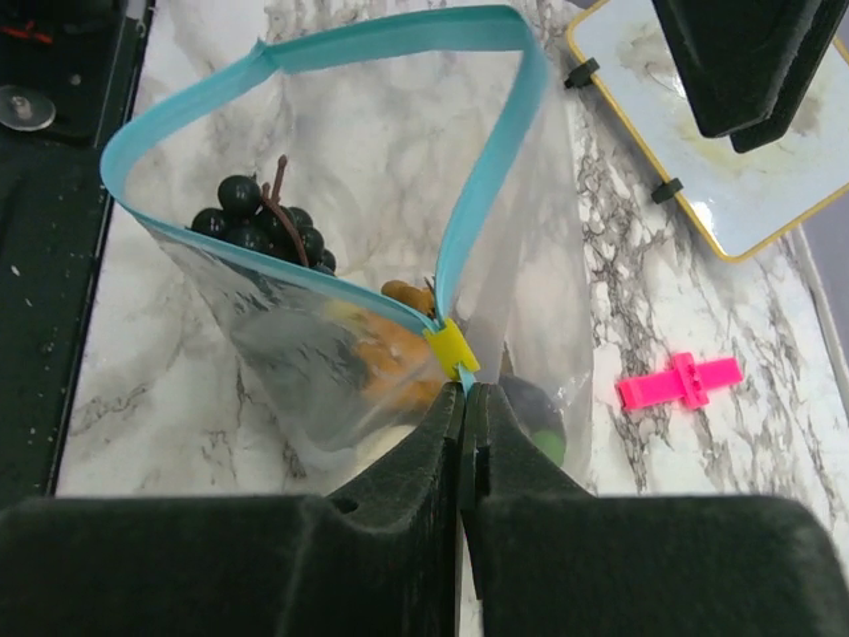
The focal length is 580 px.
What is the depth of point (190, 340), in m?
0.330
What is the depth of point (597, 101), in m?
0.613
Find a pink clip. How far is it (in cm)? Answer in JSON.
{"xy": [679, 384], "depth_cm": 50.5}
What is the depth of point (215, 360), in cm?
33.2
